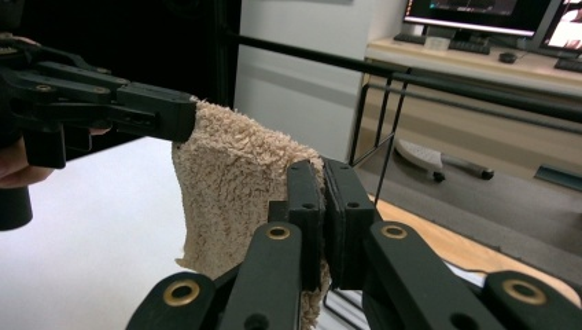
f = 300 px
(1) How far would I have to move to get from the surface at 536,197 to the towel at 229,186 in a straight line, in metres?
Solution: 2.149 m
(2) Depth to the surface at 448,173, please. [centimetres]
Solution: 189.3 cm
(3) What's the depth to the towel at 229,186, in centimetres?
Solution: 17.2 cm
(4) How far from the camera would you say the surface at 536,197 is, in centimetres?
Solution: 172.9 cm
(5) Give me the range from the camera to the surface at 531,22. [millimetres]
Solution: 1342 mm
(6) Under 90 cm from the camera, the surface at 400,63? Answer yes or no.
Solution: no
